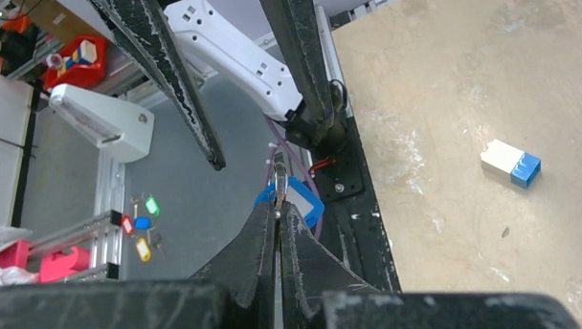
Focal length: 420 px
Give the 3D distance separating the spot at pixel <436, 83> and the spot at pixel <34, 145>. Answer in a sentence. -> The vector from the spot at pixel <436, 83> to the spot at pixel <34, 145> has a length of 2.855 meters.
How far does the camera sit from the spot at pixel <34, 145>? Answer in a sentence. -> The distance from the camera to the spot at pixel <34, 145> is 2.727 meters.
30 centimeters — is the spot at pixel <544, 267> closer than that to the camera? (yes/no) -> no
